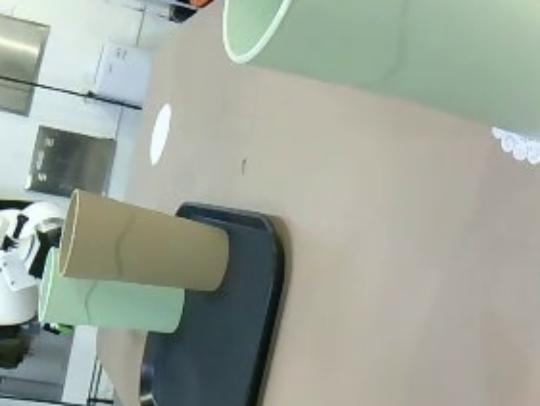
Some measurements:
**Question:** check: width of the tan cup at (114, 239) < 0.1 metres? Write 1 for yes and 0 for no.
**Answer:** 1

